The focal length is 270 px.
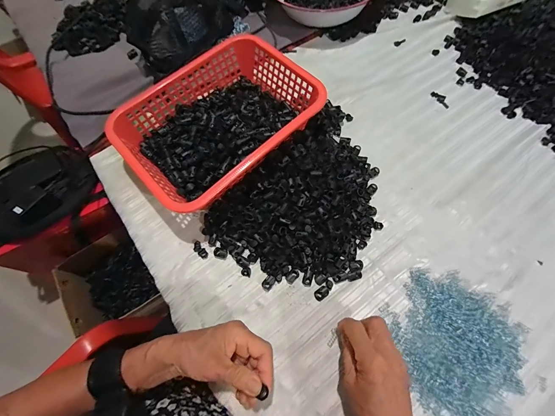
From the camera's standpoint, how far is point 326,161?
435 mm

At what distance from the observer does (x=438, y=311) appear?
37.1 centimetres

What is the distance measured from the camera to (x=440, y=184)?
46.2cm

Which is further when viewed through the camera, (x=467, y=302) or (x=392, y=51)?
(x=392, y=51)

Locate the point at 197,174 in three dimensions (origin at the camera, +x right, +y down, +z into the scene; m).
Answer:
(-0.125, -0.052, 0.425)

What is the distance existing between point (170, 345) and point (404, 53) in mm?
678

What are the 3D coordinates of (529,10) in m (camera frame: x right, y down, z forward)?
(0.514, -0.401, 0.557)

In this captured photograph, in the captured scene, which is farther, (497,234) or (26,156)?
(26,156)

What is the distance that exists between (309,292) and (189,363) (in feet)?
0.595

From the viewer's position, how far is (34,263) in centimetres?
70.3

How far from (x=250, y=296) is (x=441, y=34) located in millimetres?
674

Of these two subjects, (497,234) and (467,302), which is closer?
(467,302)

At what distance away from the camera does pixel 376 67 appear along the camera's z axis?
56.9 cm

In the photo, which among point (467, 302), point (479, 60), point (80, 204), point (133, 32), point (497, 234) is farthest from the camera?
point (80, 204)

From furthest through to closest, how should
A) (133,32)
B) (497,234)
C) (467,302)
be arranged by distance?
(133,32) > (497,234) > (467,302)

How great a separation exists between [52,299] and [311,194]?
0.889 meters

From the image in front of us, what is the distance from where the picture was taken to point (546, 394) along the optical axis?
1.128 ft

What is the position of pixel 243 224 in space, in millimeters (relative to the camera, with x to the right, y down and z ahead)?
(-50, 24, 406)

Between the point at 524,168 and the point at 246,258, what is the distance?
489 millimetres

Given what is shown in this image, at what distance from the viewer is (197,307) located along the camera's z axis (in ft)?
1.251

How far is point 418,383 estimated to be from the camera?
346 mm

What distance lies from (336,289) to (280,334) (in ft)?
0.328

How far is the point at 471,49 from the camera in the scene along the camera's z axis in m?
0.565
